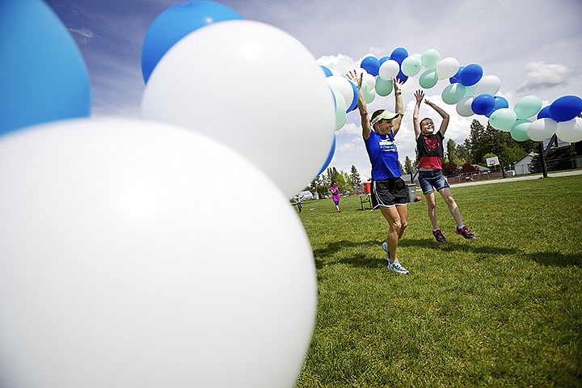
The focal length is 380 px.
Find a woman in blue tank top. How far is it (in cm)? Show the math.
Position in the image: (385, 167)
Edge pixels: (360, 73), (399, 272)
Span in pixels = sqrt((399 - 360)^2 + (272 - 73)^2) = 203 px
Real span ≈ 195.3 cm
Distance from the camera = focal length * real span / span in pixels = 380 * 195.3 / 203 = 365.6 cm
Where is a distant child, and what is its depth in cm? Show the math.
Position in the image: (435, 167)
Edge pixels: (419, 90), (444, 242)
Span in pixels = sqrt((444 - 419)^2 + (242 - 90)^2) = 154 px
Real span ≈ 183.6 cm
Distance from the camera = focal length * real span / span in pixels = 380 * 183.6 / 154 = 453.0 cm
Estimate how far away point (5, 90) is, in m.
1.607
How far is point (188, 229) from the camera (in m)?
1.288
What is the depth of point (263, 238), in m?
1.348
